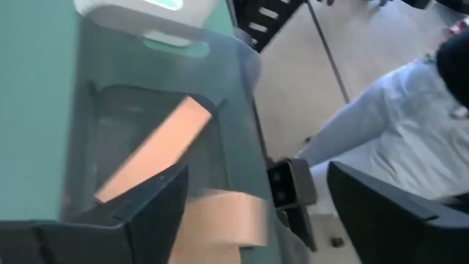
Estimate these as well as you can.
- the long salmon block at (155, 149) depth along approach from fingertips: 9 cm
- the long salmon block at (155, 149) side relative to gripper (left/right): left
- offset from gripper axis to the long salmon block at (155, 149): left 8 cm, down 3 cm
